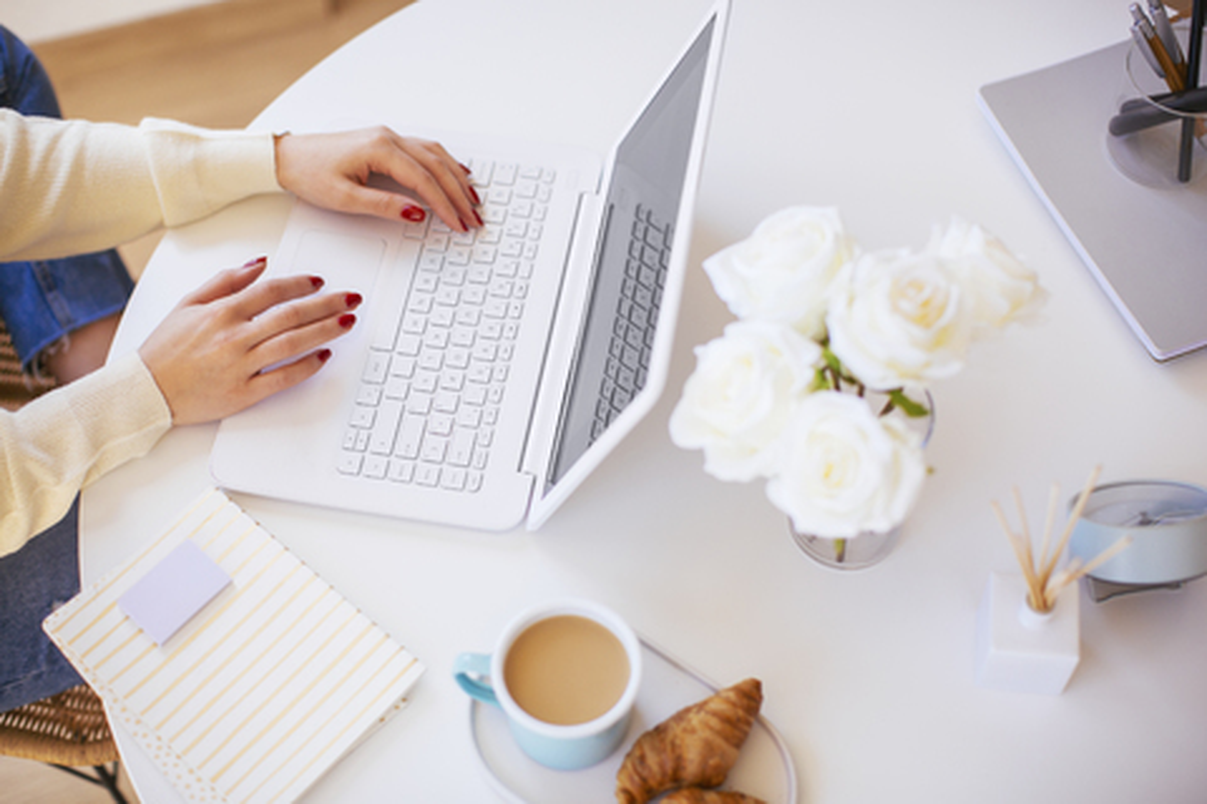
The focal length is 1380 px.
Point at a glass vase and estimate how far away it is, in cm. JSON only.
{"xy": [868, 538], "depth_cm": 92.8}
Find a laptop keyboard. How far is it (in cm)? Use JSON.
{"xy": [451, 342], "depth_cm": 103.0}
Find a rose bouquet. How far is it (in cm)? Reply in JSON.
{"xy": [841, 363], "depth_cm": 77.5}
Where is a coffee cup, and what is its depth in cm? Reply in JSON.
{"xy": [559, 682], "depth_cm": 83.5}
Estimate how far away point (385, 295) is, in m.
1.056
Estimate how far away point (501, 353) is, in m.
1.023
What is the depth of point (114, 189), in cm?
108.4
